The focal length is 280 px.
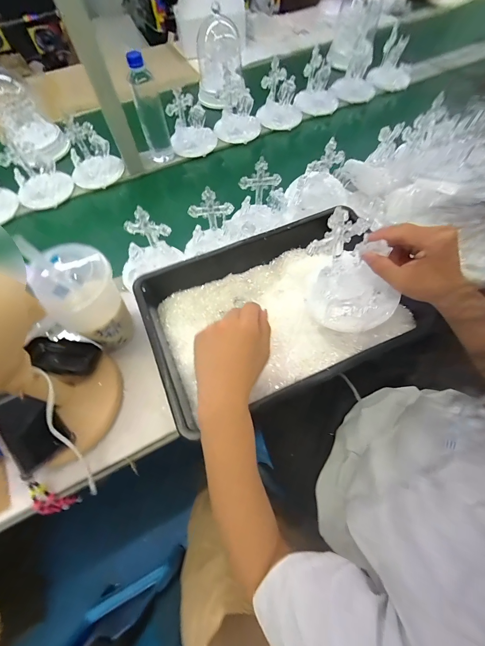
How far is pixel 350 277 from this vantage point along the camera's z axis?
399 millimetres

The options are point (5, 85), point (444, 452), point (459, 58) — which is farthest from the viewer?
point (459, 58)

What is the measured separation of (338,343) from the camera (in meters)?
0.434

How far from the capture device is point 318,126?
85.8 cm

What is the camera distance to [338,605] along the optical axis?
0.819 ft

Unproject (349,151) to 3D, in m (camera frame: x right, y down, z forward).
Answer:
(0.370, -0.591, 0.958)

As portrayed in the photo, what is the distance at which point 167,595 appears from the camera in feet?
2.006

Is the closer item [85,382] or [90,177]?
[85,382]

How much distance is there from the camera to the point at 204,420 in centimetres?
32.3

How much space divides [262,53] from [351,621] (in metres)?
1.522

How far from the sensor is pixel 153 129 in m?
0.688

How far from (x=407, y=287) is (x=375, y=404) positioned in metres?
0.236

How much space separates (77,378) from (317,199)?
1.833ft

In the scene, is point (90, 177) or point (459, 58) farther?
point (459, 58)

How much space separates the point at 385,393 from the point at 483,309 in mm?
216

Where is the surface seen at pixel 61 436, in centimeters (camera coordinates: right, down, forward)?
(-25.1, 15.8, 38.7)

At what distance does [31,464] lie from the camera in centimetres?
52.0

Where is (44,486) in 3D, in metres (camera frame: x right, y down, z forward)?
(-0.284, 0.235, 0.398)

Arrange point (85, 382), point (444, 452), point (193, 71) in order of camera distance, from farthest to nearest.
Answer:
point (193, 71), point (85, 382), point (444, 452)

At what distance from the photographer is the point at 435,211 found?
51.7cm

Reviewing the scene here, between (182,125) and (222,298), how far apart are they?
1.813 ft

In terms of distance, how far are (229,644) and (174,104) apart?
3.365 feet

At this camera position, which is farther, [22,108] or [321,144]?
[321,144]
